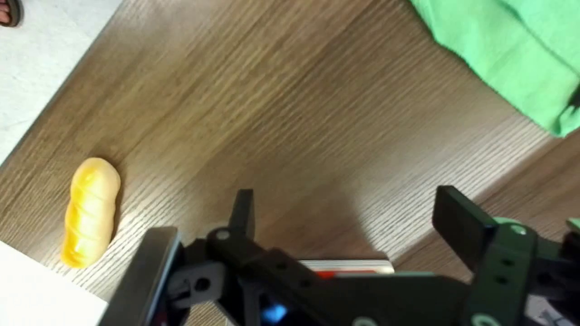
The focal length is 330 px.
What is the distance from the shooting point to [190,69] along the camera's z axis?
0.226 metres

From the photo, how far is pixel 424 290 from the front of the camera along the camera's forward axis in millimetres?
90

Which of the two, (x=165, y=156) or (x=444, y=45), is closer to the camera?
(x=444, y=45)

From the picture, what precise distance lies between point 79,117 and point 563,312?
0.285 meters

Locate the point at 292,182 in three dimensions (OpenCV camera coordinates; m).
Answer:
(0.000, 0.014, 0.264)

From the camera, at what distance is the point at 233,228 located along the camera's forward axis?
0.119m

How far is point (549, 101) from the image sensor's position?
0.234 metres

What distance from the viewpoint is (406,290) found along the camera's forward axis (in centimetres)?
9.0

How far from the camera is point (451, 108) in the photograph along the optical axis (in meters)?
0.241

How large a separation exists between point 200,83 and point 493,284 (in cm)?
20.5

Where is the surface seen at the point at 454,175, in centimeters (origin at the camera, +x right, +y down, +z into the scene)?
(12.9, 0.9, 26.4)

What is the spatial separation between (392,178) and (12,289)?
1.153 feet

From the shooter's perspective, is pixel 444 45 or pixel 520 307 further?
pixel 444 45

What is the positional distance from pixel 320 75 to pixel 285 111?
1.39 inches

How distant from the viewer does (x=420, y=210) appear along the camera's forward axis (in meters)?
0.277

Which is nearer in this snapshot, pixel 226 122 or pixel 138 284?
pixel 138 284

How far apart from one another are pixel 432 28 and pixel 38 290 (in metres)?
0.392

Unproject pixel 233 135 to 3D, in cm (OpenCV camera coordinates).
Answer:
(-4.4, -2.2, 24.7)

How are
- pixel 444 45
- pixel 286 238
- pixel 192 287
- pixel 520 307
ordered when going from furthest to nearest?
pixel 286 238, pixel 444 45, pixel 192 287, pixel 520 307

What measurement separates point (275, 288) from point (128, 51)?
0.663 ft

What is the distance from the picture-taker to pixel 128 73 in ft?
0.740

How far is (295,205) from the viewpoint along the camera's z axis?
27.3 centimetres

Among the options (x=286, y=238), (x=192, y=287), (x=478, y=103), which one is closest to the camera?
(x=192, y=287)
